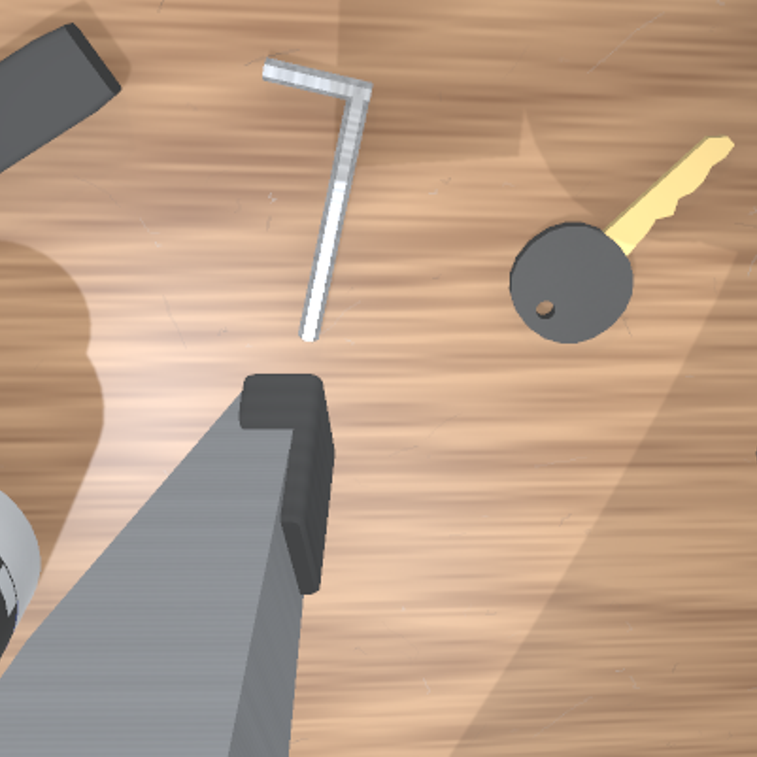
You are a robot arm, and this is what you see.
Input: Distance from the end of the fingers to the hex key at x=338, y=174, please. (in inches) Roughly is fine.
Output: 3 inches.
Input: How far should I advance the hand so its fingertips are level with the spot at x=199, y=121 in inches? Roughly is fine.
Output: 3 inches.
Input: the depth at the key at x=597, y=257 in inches? Roughly is fine.
Output: 8 inches.
